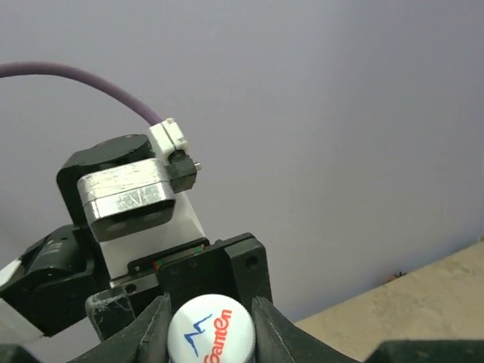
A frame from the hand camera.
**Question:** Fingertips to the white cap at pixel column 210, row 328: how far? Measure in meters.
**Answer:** approximately 0.022 meters

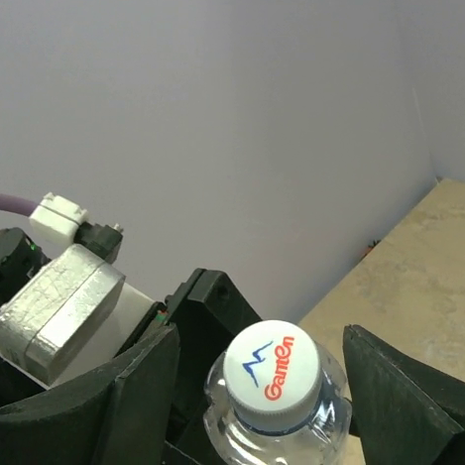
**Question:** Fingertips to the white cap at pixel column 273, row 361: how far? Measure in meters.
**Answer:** approximately 0.009 meters

